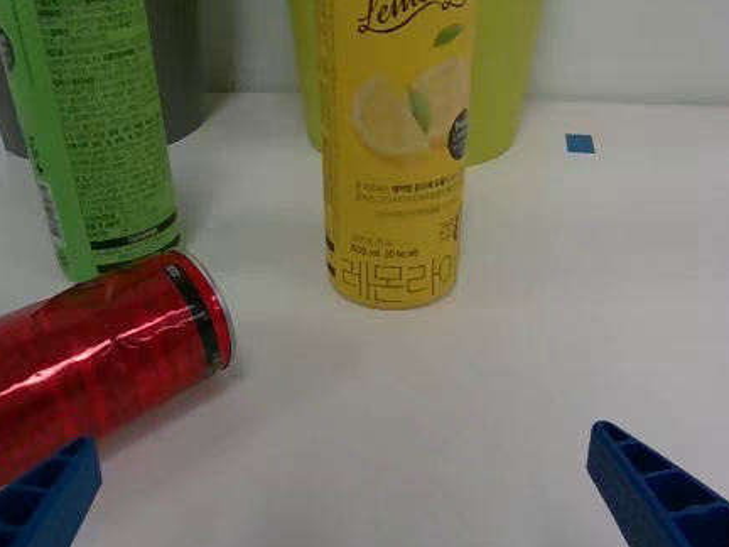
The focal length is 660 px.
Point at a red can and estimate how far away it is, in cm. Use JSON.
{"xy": [5, 399], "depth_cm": 19.5}
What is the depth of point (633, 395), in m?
0.253
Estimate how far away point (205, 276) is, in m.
0.239
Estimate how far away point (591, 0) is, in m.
0.528
